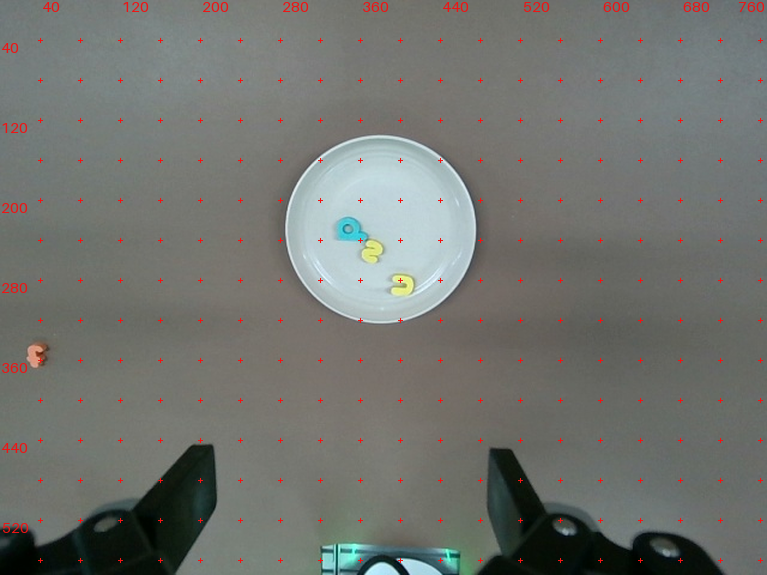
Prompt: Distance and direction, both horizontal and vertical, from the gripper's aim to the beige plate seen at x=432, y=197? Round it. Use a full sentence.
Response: To center the beige plate seen at x=432, y=197 on the tool axis, the gripper moves 0.06 m right and 0.12 m up.

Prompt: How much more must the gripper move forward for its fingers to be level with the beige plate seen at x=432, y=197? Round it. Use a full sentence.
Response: For the fingertips to be even with the beige plate seen at x=432, y=197, the arm must advance 0.34 m.

